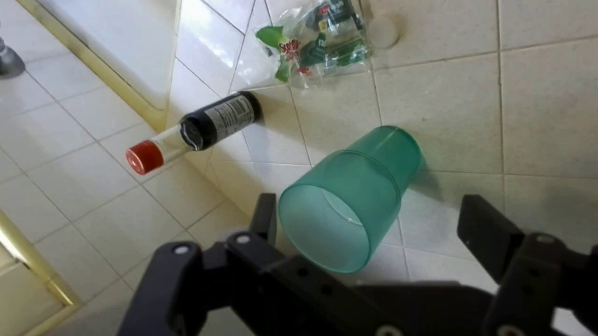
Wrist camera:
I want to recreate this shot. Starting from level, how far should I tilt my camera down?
approx. 42 degrees

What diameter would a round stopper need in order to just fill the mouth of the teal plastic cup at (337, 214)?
approx. 8.0 centimetres

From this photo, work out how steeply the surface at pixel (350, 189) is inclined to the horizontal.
approx. 84 degrees

